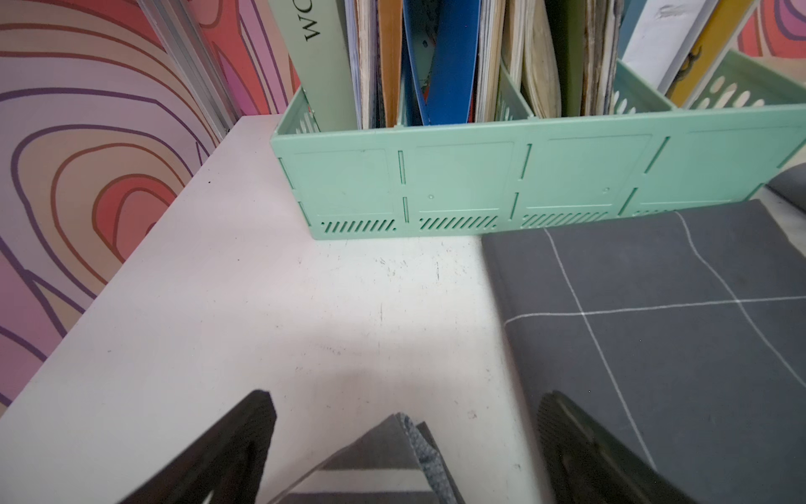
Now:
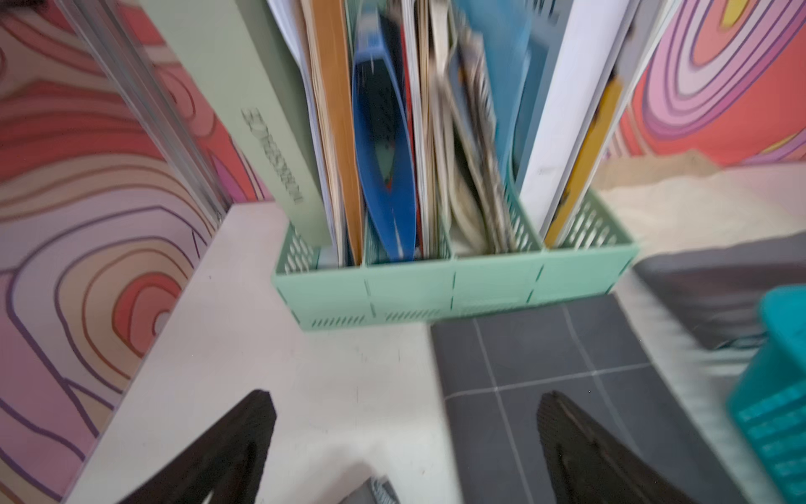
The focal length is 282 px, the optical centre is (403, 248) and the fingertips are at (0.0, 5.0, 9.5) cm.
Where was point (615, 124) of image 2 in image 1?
out of view
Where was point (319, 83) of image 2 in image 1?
out of view
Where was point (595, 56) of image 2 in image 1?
out of view
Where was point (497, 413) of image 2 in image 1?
[587, 343]
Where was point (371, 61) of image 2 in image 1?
out of view
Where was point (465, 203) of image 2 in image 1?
[543, 67]
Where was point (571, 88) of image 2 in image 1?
out of view
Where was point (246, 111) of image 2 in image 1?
out of view
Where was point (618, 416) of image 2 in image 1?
[783, 359]
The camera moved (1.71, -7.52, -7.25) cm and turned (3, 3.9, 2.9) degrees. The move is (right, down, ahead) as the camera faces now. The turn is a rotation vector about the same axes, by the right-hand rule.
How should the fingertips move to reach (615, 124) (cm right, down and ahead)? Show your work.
In image 1: out of view, so can't triangulate
Estimated depth ~ 22.4 cm
Right of the camera ~ 16.9 cm
Down from the camera ~ -9.3 cm
From the fingertips = (right, down, depth) - fingertips = (16.9, -9.3, 22.4) - (0.0, 5.0, 9.5) = (16.9, -14.3, 12.9) cm
Between the fingers? no
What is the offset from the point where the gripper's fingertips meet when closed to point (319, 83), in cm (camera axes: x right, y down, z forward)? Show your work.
In image 1: out of view, so can't triangulate
Estimated depth ~ 16.5 cm
Right of the camera ~ -4.9 cm
Down from the camera ~ -9.0 cm
From the fingertips = (right, down, depth) - fingertips = (-4.9, -9.0, 16.5) - (0.0, 5.0, 9.5) = (-4.9, -14.0, 7.0) cm
Between the fingers? no
